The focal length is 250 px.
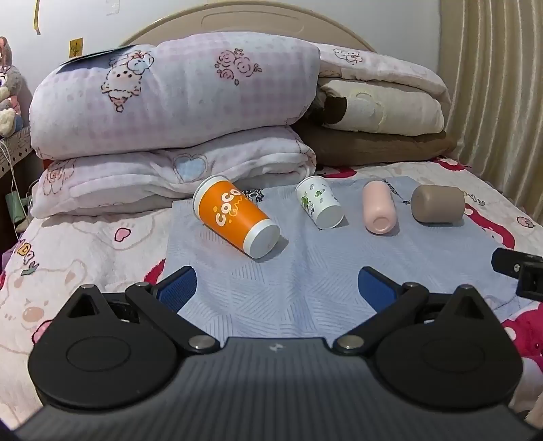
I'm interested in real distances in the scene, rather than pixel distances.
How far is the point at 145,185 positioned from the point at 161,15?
2.578 feet

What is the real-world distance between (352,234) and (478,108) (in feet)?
3.91

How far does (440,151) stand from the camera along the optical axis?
2.574 feet

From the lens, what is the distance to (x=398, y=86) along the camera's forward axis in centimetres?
66.8

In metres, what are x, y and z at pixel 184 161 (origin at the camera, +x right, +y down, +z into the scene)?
(-0.180, -0.094, 0.479)

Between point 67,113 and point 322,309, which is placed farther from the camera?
point 67,113

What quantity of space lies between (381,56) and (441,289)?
0.70 meters

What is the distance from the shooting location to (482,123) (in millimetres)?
906

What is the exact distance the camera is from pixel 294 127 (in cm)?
70.8

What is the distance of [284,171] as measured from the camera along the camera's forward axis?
54.0 centimetres

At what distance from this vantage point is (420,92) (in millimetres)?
688

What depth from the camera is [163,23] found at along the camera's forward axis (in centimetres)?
69.4

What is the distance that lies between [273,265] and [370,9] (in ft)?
4.15

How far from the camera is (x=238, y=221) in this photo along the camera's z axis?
0.35 metres

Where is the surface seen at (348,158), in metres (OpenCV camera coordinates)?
(0.211, -0.145, 0.695)

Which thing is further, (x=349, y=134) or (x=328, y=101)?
(x=349, y=134)

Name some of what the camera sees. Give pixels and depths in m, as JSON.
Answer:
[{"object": "taupe cup", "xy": [437, 203], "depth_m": 0.415}, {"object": "pale blue cloth", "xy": [305, 271], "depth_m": 0.342}, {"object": "pink cup", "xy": [377, 210], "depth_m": 0.401}]

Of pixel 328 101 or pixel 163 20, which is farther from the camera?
pixel 163 20
